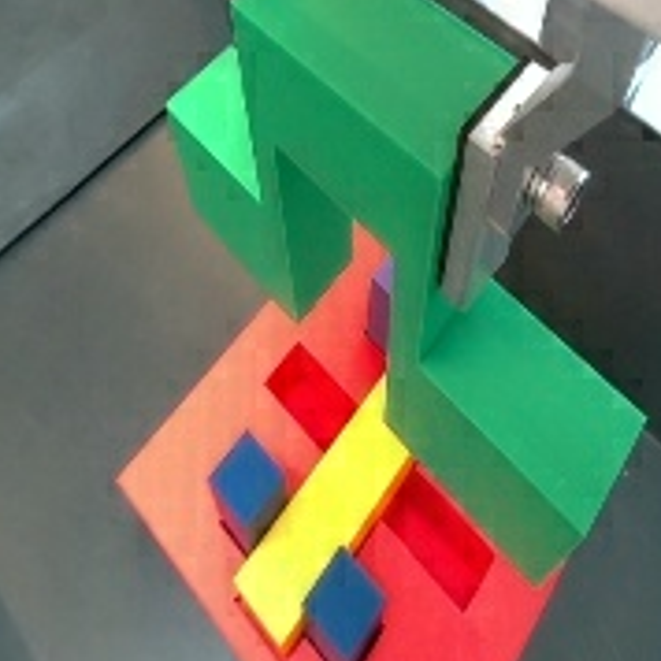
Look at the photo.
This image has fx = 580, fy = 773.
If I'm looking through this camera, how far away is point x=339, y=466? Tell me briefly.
Depth: 0.342 m.
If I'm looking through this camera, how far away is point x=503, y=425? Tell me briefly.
Depth: 0.155 m.
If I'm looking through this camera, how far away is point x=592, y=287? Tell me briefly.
Depth: 0.411 m.
